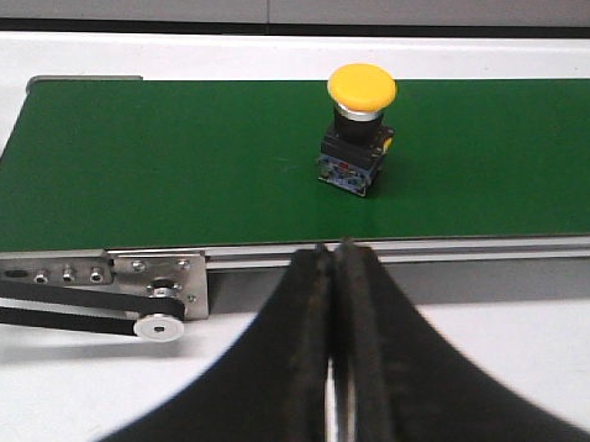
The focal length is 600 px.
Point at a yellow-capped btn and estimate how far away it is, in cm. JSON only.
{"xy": [362, 89], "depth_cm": 32.1}
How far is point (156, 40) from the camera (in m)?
0.588
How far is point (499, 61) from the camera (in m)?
0.603
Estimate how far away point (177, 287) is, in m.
0.349
